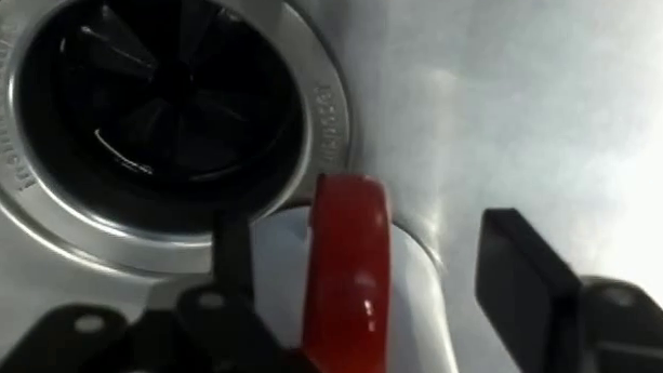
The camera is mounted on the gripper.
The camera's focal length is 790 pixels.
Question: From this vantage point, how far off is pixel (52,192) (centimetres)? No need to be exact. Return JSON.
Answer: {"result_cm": 25}

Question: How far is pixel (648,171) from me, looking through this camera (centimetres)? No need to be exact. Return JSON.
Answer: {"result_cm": 23}

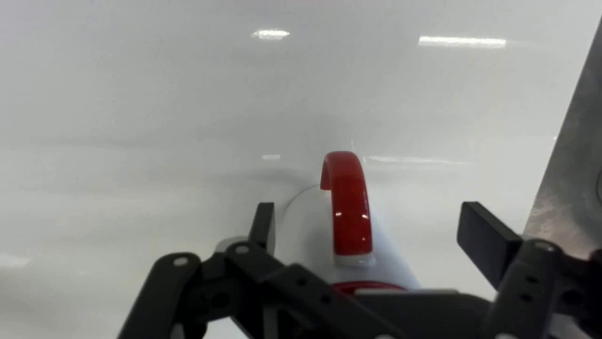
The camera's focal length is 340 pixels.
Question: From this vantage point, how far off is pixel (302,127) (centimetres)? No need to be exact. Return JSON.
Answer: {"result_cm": 23}

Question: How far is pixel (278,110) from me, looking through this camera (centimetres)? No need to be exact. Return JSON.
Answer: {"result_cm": 22}

